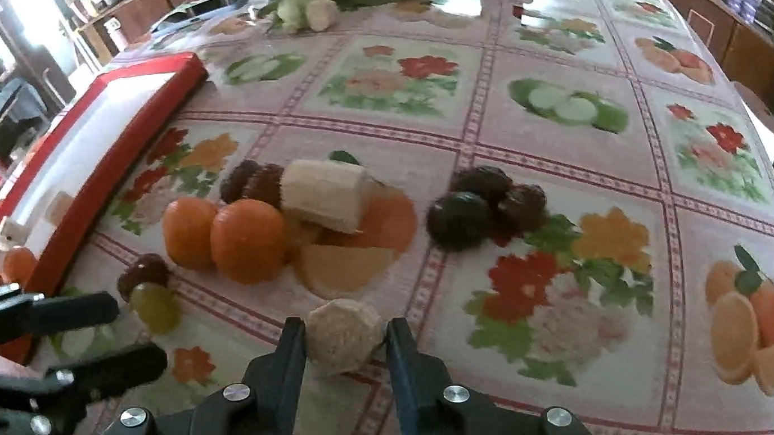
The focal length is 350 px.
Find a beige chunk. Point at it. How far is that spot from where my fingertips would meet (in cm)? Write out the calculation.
Where the fingertips would meet: at (344, 334), depth ≈ 12.9 cm
Beige chunk: at (346, 331), depth ≈ 11.0 cm
Forward = object depth - fingertip depth = 11.0 - 12.9 = -1.9 cm
Right of the fingertips ≈ 0.0 cm
Down from the fingertips ≈ -0.6 cm
Total distance = √(forward² + right² + down²) = √((-1.9)² + 0.0² + (-0.6)²) = 2.0 cm
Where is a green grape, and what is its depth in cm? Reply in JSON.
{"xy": [155, 306], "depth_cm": 14.3}
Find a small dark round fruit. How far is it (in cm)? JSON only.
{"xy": [458, 217], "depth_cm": 13.2}
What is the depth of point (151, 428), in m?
0.064
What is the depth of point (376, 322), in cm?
11.2
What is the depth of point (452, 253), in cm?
14.4
